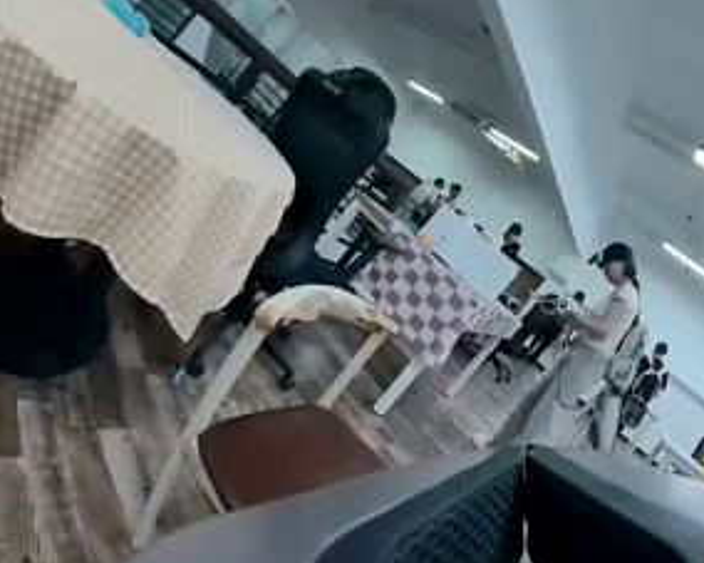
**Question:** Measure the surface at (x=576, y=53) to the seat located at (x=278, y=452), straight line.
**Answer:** ~10.7 ft

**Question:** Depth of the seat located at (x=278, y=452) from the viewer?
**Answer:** ~2.4 ft

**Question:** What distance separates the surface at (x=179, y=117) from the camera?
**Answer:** ~2.3 ft

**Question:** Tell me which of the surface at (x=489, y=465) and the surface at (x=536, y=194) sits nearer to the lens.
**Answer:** the surface at (x=489, y=465)

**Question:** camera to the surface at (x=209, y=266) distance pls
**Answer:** ~2.7 ft

